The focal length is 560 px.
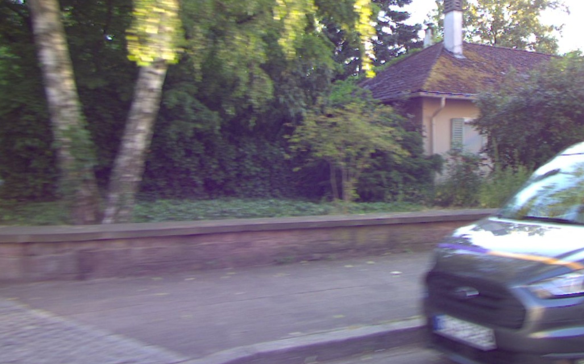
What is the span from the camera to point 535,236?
359 centimetres

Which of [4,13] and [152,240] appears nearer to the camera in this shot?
[152,240]

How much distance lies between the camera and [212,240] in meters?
7.01

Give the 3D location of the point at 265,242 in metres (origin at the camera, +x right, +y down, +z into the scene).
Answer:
(-0.32, 0.74, 7.26)

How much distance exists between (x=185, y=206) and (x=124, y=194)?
12.7 feet

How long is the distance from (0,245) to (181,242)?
5.99 feet

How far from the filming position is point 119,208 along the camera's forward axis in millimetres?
7687

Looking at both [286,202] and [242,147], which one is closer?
[286,202]

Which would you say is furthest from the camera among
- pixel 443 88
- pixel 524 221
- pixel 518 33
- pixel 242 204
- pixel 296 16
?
pixel 518 33

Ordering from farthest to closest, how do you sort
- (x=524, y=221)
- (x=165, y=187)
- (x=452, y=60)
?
(x=452, y=60)
(x=165, y=187)
(x=524, y=221)

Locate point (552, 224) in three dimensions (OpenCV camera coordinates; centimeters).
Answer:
(184, 29, 380)

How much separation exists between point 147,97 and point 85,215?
1655 millimetres

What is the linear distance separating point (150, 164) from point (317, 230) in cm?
740

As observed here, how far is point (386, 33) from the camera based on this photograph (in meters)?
29.5

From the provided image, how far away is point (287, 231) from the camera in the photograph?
24.4ft

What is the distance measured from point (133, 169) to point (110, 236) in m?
1.43

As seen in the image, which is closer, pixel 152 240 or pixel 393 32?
pixel 152 240

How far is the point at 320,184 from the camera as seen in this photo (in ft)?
53.0

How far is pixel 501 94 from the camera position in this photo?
15462mm

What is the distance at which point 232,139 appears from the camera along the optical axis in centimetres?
1505

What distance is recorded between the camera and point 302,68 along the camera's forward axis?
52.0 feet

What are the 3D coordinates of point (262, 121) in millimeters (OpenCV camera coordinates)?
(-825, -1693, 16238)

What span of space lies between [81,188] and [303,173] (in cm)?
871
